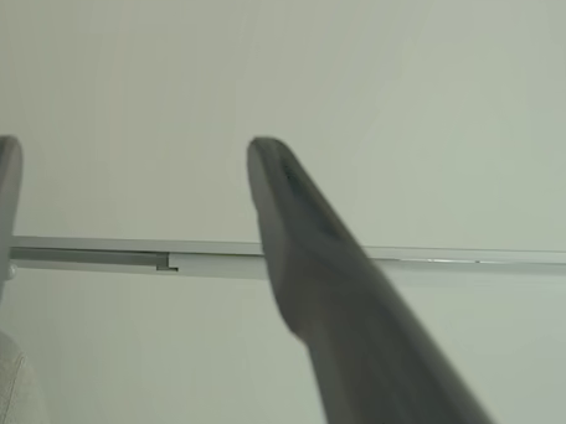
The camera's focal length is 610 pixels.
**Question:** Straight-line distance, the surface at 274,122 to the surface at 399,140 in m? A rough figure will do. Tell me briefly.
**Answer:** Around 0.17 m, point to point.

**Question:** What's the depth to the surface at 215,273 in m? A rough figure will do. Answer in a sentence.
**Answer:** I'd say 1.00 m.

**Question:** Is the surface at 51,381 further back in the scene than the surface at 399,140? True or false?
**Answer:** true

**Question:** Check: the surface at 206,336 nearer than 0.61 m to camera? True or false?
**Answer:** false

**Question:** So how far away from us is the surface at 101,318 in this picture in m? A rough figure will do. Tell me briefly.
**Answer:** 1.05 m.

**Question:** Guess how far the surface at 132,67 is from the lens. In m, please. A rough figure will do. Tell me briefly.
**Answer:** Looks like 0.73 m.

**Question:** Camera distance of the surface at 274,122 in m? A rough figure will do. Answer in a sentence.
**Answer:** The camera is 0.81 m from the surface at 274,122.

